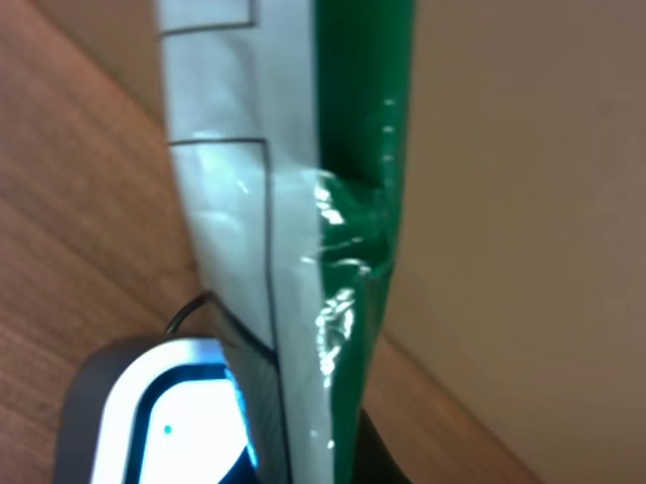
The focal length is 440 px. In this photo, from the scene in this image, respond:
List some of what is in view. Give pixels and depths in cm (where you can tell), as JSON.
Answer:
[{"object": "blue-lit scanner", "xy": [160, 405], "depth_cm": 14.2}, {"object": "green-and-silver packet", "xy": [295, 202]}]

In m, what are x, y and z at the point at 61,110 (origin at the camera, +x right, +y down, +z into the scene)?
(-0.139, -0.070, 0.228)

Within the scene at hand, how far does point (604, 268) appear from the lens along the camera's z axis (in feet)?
0.771

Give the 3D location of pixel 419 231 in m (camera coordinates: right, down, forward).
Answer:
(0.058, -0.006, 0.266)

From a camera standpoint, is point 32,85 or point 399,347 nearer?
point 32,85

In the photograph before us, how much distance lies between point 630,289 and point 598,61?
0.138 m

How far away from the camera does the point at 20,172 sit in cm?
20.7

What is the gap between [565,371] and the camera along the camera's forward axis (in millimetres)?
319

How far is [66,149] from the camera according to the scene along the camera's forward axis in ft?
0.738

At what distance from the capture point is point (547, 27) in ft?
0.528

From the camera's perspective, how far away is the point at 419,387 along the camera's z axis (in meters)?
0.385

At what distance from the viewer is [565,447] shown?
408mm

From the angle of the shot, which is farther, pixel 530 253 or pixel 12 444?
pixel 530 253

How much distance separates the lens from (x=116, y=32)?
0.759ft

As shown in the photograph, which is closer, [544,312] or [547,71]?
[547,71]

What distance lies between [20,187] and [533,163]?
243mm

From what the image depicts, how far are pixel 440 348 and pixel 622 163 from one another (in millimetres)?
212

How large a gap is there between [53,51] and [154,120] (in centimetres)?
6.1
